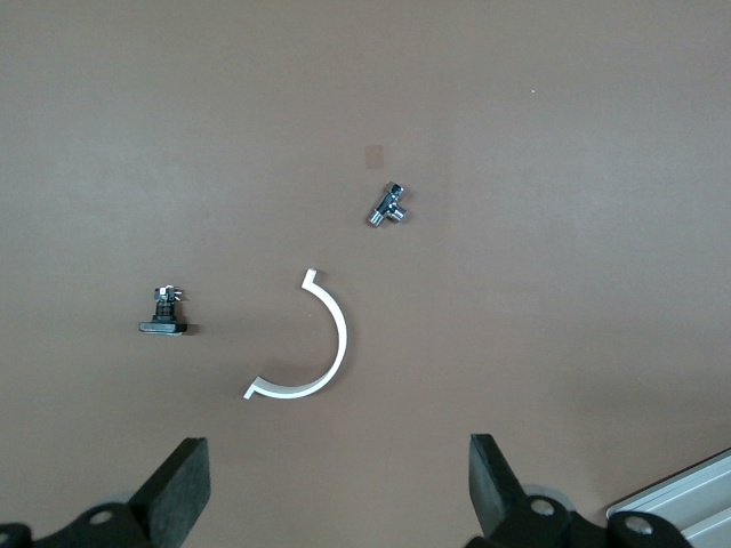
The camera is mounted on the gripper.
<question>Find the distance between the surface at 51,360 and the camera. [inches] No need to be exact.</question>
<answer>24</answer>
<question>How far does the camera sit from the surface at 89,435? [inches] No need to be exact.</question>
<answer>25</answer>
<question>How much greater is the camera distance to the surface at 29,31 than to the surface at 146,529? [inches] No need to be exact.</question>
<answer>19</answer>
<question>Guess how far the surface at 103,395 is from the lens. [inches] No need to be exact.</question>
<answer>24</answer>
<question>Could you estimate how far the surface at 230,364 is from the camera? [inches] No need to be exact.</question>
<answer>24</answer>
